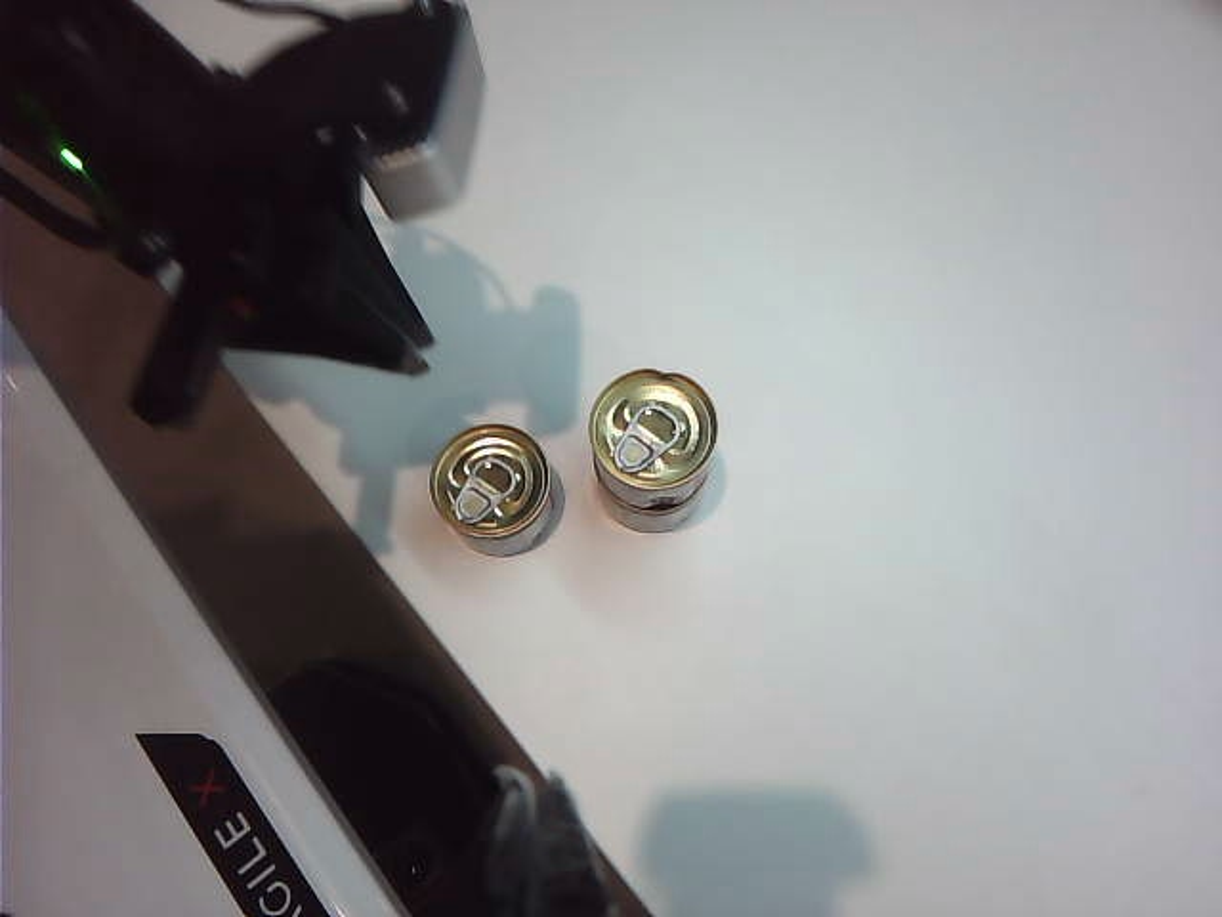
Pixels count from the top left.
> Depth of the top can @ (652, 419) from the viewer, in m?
The top can @ (652, 419) is at a depth of 0.365 meters.
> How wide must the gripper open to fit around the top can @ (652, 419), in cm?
The top can @ (652, 419) is approximately 5.2 centimeters in width.
